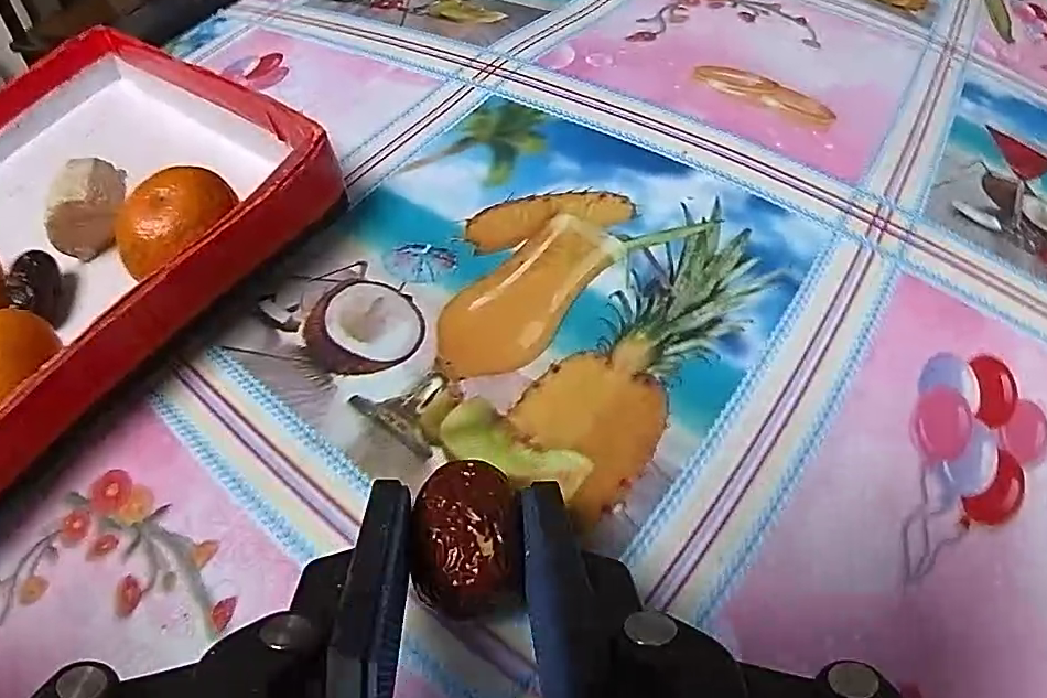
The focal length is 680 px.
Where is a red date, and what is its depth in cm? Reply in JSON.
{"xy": [465, 546], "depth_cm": 11.2}
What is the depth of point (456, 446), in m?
0.146
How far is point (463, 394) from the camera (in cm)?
15.4
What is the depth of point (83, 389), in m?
0.148
